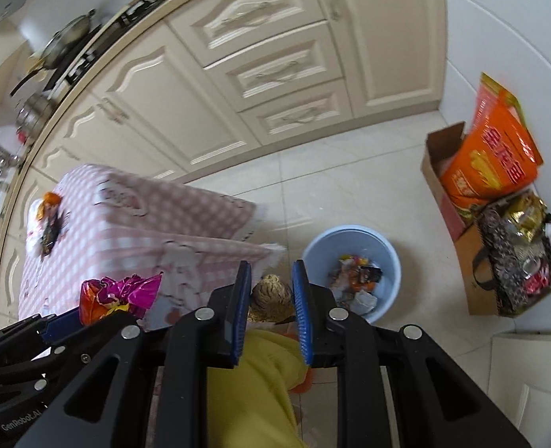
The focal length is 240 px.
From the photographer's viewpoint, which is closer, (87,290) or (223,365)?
(223,365)

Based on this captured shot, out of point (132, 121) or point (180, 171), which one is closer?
point (132, 121)

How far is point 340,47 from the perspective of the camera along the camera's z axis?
0.583m

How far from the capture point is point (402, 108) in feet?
2.679

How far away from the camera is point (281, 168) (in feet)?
3.395

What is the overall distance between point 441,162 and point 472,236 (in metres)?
0.340

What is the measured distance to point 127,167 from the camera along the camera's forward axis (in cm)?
104.1

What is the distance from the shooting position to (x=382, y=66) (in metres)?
0.641

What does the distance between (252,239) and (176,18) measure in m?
0.828

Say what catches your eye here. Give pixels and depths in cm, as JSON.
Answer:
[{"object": "crumpled gold foil wrapper", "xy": [270, 299], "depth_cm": 12.4}, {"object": "blue bin", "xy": [351, 248], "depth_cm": 69.5}, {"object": "cabinets", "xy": [270, 69], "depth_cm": 65.9}]

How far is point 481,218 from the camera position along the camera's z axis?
430 mm

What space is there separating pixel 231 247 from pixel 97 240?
174 mm

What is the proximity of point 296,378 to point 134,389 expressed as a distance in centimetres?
54.1

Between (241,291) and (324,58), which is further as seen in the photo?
(324,58)

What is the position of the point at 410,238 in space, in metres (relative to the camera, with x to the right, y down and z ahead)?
(0.457, 0.054, 0.738)

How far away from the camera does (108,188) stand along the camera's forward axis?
0.259 metres

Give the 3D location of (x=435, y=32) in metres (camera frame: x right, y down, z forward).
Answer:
(0.525, -0.601, 0.474)

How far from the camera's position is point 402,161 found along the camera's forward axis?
831mm
